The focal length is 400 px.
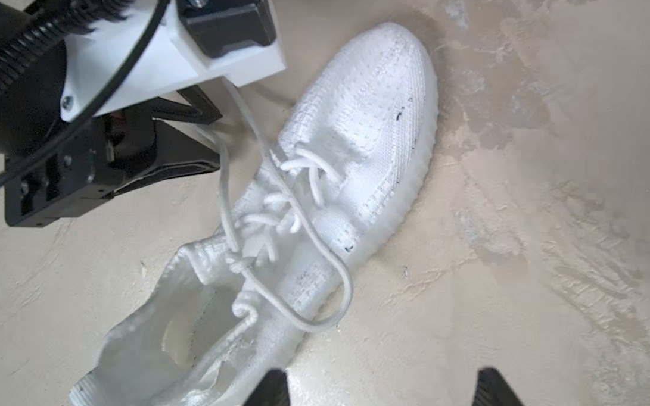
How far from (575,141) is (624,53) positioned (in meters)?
0.061

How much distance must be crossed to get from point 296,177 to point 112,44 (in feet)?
0.335

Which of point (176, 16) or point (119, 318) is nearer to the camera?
point (176, 16)

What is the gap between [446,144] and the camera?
0.249 meters

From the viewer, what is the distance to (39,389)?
1.052 feet

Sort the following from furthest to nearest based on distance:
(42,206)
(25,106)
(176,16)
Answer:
1. (42,206)
2. (25,106)
3. (176,16)

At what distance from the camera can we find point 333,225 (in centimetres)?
23.7

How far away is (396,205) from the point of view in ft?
0.779

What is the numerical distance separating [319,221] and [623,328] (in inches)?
7.33

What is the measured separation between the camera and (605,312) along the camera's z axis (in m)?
0.221

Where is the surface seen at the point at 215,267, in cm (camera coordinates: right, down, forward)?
(-5.3, 3.0, 21.9)

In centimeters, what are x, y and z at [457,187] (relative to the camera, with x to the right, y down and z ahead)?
(8.5, -0.9, 24.7)

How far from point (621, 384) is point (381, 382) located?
0.139 m

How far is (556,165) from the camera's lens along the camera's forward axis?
0.757 ft

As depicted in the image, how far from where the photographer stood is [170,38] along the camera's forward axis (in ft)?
0.492

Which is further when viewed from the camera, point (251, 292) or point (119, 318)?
point (119, 318)

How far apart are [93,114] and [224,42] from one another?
5.5 cm

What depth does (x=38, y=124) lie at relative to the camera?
0.174m

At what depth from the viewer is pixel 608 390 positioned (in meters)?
0.220

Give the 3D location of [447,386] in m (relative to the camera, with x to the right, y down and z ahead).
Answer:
(0.076, 0.103, 0.245)

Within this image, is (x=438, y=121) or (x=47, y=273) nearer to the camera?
(x=438, y=121)

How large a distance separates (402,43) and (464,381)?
193mm

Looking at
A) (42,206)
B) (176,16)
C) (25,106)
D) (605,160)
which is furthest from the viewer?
(605,160)
